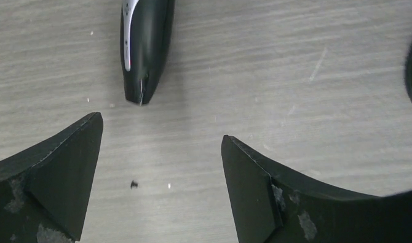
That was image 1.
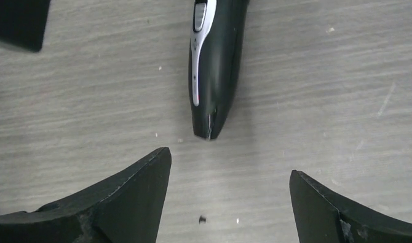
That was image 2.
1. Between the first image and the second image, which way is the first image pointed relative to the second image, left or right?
right
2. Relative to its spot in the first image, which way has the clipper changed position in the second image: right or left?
right
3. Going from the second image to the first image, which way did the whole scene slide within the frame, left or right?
left
